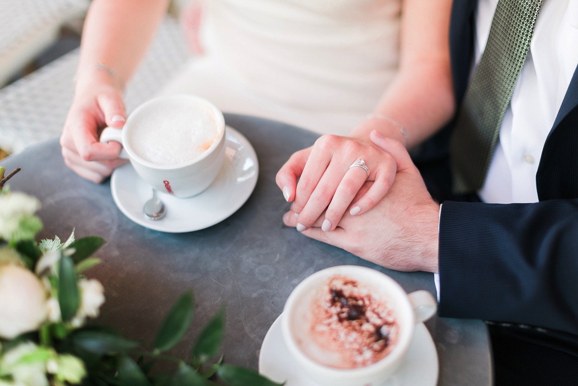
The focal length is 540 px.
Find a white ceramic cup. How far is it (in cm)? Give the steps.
Pixel: (177, 172)
Endpoints: (107, 127), (218, 172)
Apparent span = √((218 − 107)² + (172 − 127)²) = 120 px
Real span ≈ 12.4 cm
Distance from the camera = focal length × real span ÷ apparent span = 540 × 12.4 ÷ 120 = 55.8 cm
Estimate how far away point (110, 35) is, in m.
0.733
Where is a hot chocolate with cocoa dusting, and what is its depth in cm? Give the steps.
Pixel: (350, 325)
Endpoints: (334, 276), (363, 366)
Apparent span = √((363 − 334)² + (366 − 276)²) = 95 px
Real span ≈ 7.4 cm
Distance from the camera = focal length × real span ÷ apparent span = 540 × 7.4 ÷ 95 = 42.1 cm
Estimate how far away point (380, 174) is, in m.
0.553
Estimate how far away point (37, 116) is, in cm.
83.5
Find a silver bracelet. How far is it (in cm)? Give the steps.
Pixel: (107, 71)
Endpoints: (77, 71), (125, 82)
Apparent span = √((125 − 77)² + (82 − 71)²) = 49 px
Real span ≈ 6.5 cm
Distance from the camera = focal length × real span ÷ apparent span = 540 × 6.5 ÷ 49 = 71.6 cm
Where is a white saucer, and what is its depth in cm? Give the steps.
Pixel: (198, 205)
Endpoints: (121, 211), (258, 173)
Apparent span = √((258 − 121)² + (211 − 173)²) = 142 px
Real span ≈ 15.6 cm
Distance from the camera = focal length × real span ÷ apparent span = 540 × 15.6 ÷ 142 = 59.3 cm
